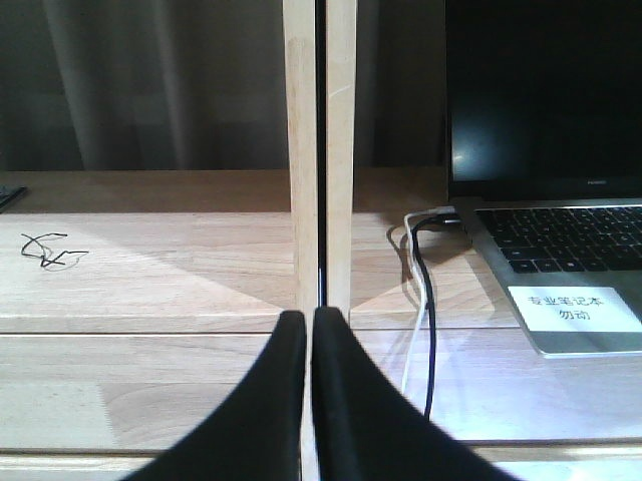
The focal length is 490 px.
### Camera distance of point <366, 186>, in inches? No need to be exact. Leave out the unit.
24

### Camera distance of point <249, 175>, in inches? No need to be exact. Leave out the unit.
25

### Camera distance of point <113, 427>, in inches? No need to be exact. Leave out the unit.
17

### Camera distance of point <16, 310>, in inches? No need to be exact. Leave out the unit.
16

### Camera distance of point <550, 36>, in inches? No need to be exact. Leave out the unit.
20

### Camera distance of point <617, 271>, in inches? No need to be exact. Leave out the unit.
16

